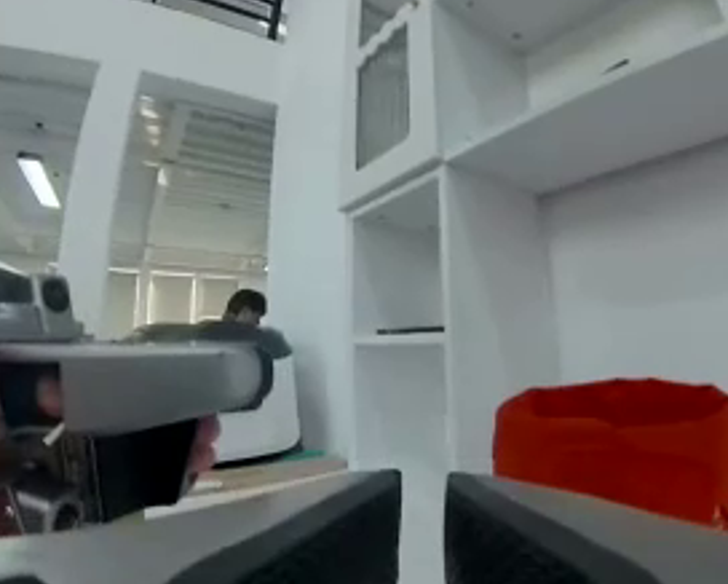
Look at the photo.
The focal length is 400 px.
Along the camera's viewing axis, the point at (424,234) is 32.3 inches out.
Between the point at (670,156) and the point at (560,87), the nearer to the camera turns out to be the point at (670,156).
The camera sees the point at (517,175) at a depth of 22.2 inches.
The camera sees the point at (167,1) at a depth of 86.7 inches.
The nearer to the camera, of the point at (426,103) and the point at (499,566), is the point at (499,566).
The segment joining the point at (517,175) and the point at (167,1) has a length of 111.0 inches.
